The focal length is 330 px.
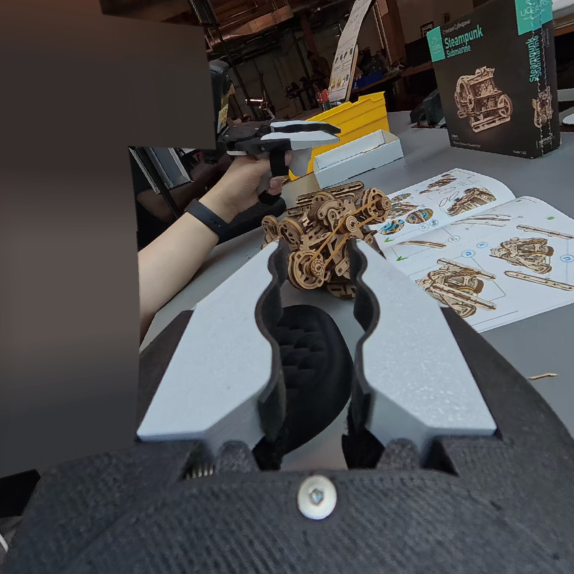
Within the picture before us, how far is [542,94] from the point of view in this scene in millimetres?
308

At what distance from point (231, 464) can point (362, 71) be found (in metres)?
4.898

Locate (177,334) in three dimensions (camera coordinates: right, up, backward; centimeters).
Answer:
(-2.8, -1.2, -9.0)

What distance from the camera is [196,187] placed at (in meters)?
1.520

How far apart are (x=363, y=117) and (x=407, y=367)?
0.784 m

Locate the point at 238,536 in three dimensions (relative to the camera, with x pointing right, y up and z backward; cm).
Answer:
(-0.6, -3.5, -4.9)

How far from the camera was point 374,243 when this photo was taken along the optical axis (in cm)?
34.5

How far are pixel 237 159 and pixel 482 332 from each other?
39.2 cm

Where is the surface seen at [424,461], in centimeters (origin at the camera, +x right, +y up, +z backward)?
(2.8, -3.5, -6.6)

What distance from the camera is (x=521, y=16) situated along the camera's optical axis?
27.9cm

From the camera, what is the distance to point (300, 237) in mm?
255

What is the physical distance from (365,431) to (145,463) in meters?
0.136

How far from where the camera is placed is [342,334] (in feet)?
0.820

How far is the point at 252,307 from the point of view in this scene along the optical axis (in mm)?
97

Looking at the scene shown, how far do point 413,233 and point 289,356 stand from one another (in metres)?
0.188

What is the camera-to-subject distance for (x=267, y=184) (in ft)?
1.588

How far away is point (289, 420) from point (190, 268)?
0.339 meters

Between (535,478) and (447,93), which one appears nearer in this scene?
(535,478)

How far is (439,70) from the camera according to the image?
444mm
